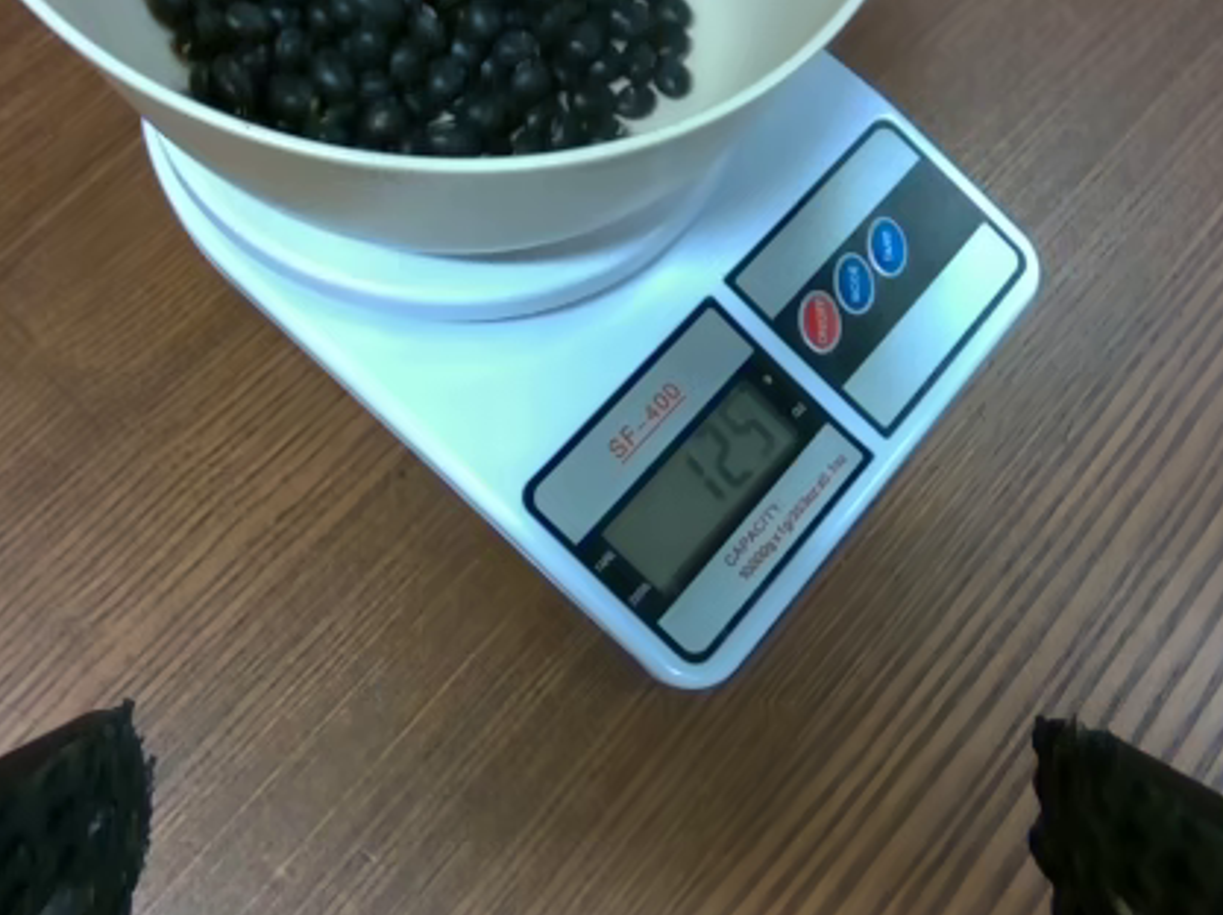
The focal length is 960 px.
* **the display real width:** 2.1 cm
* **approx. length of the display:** 4.9 cm
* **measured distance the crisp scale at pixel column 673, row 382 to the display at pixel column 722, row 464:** 2.2 cm
